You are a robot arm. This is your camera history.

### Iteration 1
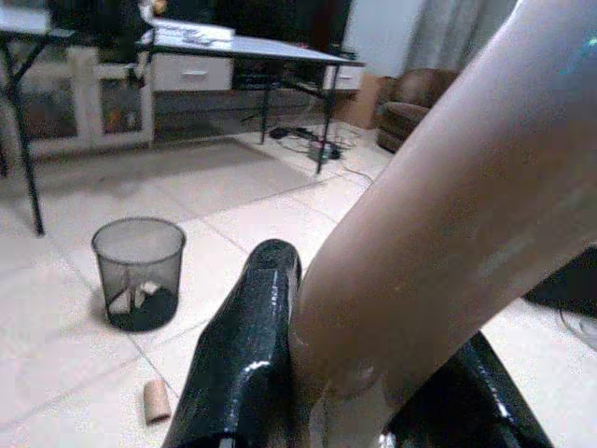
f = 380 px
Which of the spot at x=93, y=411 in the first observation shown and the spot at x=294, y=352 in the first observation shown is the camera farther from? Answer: The spot at x=93, y=411 in the first observation shown lies farther out.

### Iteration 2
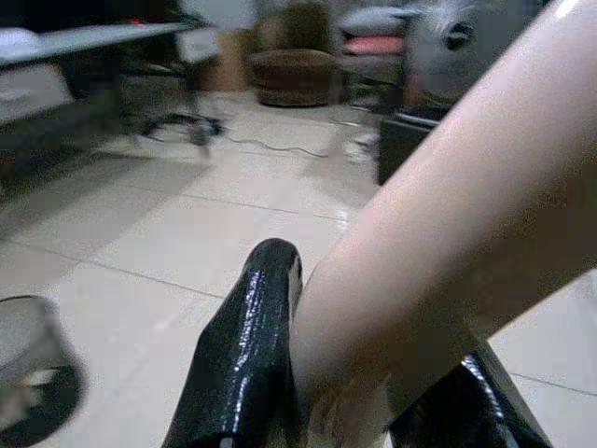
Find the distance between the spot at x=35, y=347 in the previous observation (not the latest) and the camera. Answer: That's 95.2 centimetres.
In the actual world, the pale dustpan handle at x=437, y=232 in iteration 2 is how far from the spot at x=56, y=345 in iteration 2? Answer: The distance is about 97.2 centimetres.
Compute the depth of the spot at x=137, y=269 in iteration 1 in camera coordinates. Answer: Roughly 93.0 centimetres.
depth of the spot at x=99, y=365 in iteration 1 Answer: It's 94.0 centimetres away.
